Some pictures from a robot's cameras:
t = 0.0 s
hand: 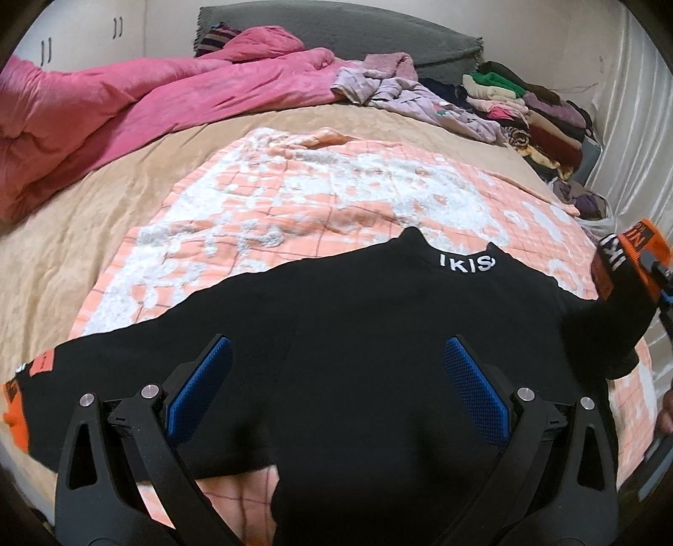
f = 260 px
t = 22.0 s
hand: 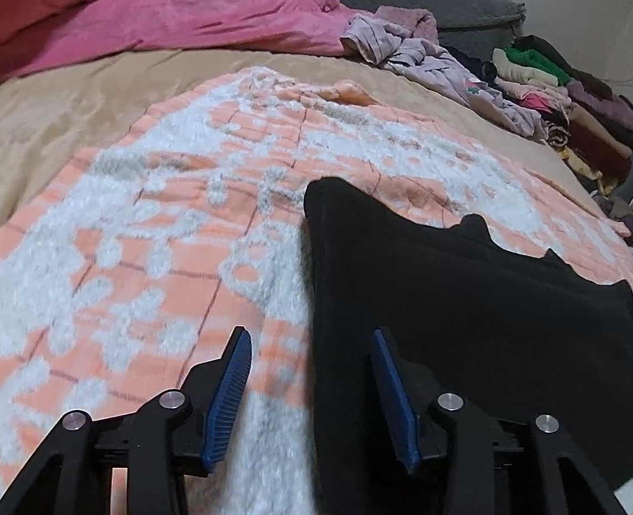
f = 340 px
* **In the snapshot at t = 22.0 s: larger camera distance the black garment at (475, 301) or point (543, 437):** black garment at (475, 301)
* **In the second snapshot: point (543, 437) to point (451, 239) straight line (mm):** 188
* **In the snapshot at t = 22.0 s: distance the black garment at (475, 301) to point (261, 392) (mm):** 126
